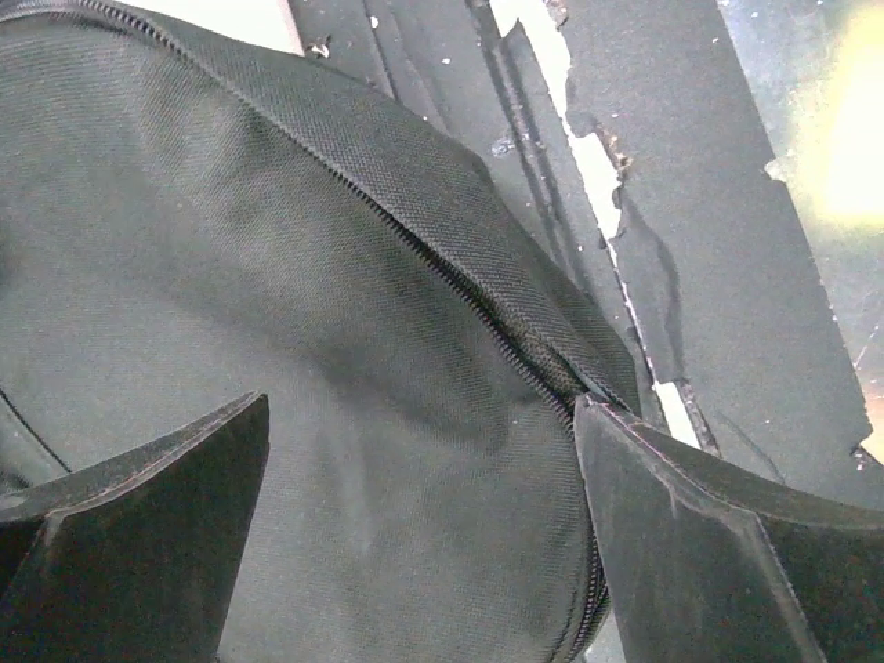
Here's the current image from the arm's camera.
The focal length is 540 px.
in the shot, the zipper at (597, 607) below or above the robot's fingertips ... Below.
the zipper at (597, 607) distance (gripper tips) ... 79mm.
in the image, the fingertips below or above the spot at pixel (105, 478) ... Above.
